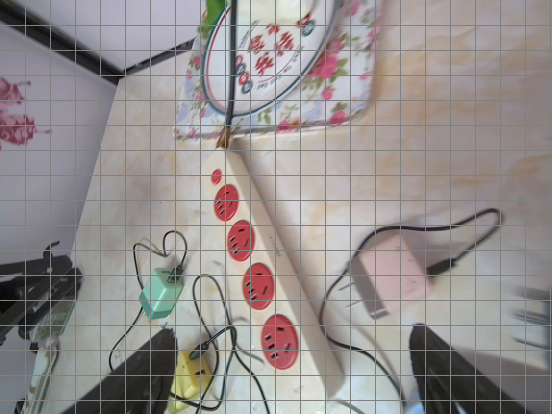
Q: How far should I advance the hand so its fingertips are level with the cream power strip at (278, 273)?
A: 0.099 m.
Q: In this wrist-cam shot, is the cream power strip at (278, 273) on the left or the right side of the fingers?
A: Left.
